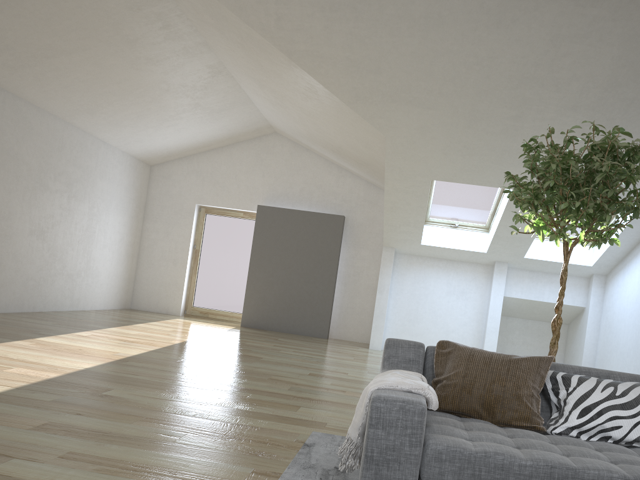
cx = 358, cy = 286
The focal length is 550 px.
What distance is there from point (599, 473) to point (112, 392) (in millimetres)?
3109

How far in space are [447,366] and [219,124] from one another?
8.01 m

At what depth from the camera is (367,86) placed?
19.2 ft

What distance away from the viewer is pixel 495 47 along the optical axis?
5.11 metres

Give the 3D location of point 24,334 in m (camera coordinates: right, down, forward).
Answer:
(-3.46, 0.50, 5.75)

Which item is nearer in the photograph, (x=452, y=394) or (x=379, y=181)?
(x=452, y=394)

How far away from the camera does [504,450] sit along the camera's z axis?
77.2 inches

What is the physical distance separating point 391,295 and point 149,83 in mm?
4818

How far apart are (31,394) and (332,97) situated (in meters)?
4.28

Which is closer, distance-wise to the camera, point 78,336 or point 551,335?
point 78,336

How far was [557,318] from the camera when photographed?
314cm

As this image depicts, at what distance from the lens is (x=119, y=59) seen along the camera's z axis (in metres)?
6.72

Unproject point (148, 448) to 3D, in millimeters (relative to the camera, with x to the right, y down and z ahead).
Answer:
(-1026, 794, 2712)

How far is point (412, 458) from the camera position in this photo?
1.95m

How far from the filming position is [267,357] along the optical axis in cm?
653

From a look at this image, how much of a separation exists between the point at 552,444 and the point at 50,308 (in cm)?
801

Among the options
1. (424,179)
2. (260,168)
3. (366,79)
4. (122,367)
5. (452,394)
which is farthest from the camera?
(260,168)

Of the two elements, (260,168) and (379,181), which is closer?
(379,181)

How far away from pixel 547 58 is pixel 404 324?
5.11 metres

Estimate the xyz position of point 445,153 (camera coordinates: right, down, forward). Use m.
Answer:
(1.05, -1.59, 6.67)

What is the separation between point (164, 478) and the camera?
235 cm

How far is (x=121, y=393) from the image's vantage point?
3.76m

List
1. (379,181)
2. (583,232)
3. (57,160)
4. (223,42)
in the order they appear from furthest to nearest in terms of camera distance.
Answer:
(379,181) > (57,160) > (223,42) > (583,232)
